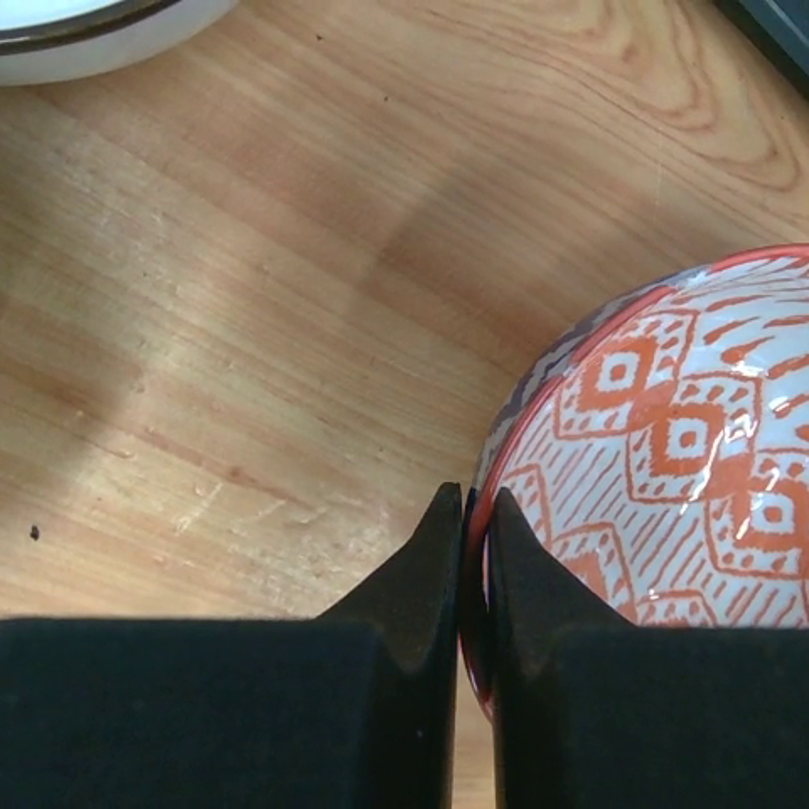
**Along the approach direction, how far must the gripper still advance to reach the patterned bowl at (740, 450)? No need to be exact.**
3 centimetres

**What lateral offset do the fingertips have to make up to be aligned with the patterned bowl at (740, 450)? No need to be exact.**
right: 7 centimetres

